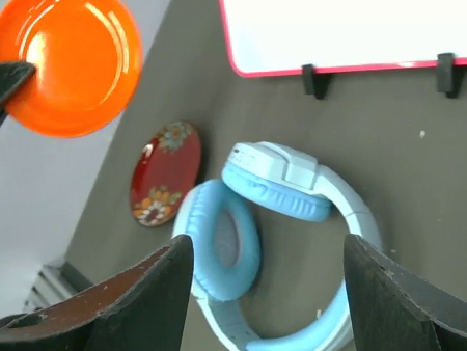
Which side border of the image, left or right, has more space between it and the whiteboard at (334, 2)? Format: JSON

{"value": "left"}

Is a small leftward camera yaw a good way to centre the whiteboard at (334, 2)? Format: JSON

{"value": "no"}

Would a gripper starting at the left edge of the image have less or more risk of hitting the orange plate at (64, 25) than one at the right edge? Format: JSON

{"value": "more"}

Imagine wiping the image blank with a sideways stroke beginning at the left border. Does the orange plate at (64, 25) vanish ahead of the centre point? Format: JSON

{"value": "yes"}

